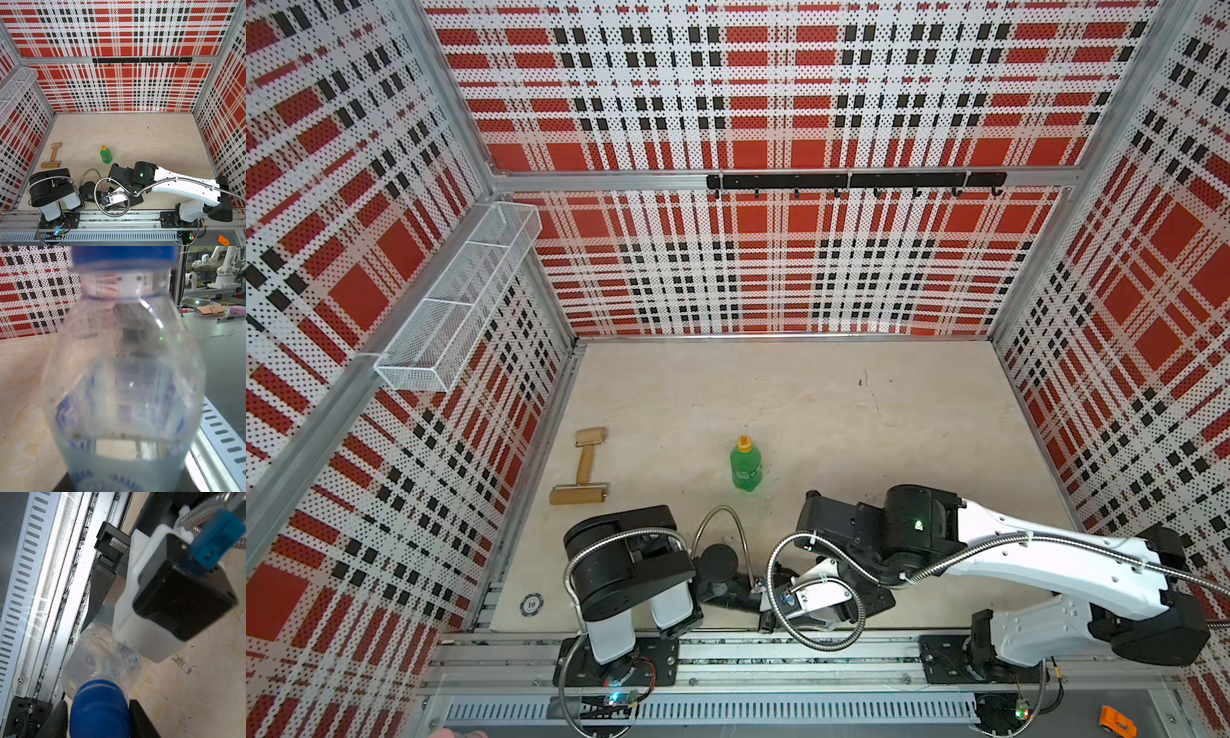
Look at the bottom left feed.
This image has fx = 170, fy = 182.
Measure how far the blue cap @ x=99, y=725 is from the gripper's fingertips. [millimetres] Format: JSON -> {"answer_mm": 16}
